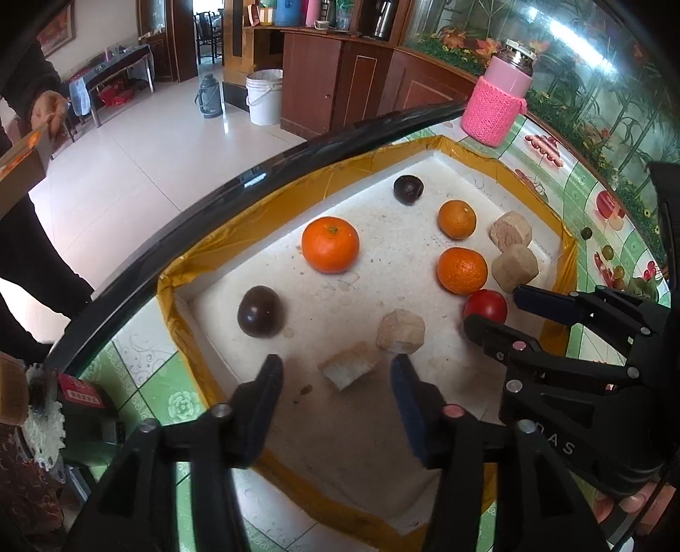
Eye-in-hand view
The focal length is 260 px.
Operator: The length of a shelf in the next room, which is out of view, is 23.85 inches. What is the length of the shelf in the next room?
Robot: 23.85 inches
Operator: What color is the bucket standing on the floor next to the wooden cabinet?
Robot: White
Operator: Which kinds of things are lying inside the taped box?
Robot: It holds orange citrus fruits, dark round fruits, a red round fruit and pale beige chunks.
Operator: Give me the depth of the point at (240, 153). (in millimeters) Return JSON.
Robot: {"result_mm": 1310}
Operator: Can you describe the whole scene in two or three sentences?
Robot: A shallow box edged with brown tape sits on a table with a green and white patterned cover, holding several small round fruits and some pale chunks. Black gripper parts reach in from the bottom and right. Behind the table is a room with a shiny tiled floor, wooden cabinets and a person in dark clothes at the left.
